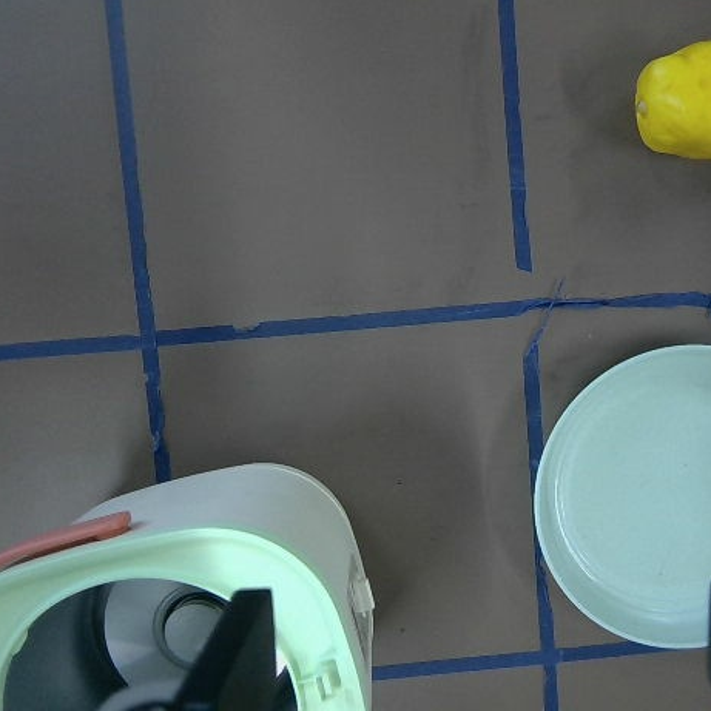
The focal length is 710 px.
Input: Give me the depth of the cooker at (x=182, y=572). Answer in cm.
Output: 29.6
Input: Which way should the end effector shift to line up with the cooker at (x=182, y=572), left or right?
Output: left
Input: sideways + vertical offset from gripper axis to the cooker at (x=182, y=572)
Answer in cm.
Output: 11.7 left; 5.1 down
